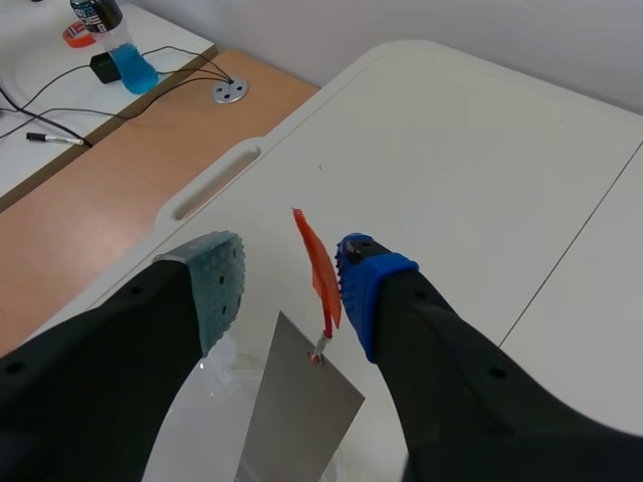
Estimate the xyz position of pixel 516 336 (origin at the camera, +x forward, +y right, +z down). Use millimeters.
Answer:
(262, 127, 66)

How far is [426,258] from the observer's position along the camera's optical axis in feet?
0.988

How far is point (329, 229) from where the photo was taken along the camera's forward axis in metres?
0.326

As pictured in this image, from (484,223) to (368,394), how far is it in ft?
0.519

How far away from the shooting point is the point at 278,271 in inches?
12.29

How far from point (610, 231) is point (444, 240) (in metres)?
0.121

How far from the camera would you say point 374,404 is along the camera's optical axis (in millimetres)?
254

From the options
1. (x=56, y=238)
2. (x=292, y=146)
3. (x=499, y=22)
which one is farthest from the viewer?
(x=56, y=238)

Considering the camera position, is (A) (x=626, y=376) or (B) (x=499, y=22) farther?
(B) (x=499, y=22)

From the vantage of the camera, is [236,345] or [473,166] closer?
[236,345]

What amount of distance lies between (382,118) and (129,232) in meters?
0.468

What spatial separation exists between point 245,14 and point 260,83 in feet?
0.417

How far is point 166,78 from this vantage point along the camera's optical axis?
82.2 cm

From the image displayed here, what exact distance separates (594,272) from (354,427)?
19.9 cm

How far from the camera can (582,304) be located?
0.266 m

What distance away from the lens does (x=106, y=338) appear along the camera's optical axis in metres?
0.064

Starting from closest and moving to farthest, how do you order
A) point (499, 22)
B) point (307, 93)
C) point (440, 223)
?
point (440, 223), point (499, 22), point (307, 93)

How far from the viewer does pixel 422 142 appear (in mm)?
360

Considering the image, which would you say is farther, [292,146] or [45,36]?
[45,36]

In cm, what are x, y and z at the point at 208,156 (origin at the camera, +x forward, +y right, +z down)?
(70.3, -21.2, -14.8)

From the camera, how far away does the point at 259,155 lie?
0.383 meters

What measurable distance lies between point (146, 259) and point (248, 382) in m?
0.141

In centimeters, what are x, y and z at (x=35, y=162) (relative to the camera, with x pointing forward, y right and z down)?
(74.2, -55.7, -14.6)
